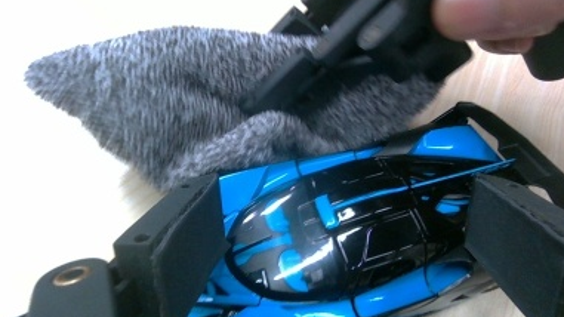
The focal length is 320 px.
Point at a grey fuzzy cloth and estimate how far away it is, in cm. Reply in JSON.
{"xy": [151, 86], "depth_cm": 11.5}
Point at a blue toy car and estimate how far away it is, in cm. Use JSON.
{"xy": [347, 259], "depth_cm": 9.1}
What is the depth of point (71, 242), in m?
0.122
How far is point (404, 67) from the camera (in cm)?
9.6
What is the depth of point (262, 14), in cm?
24.7
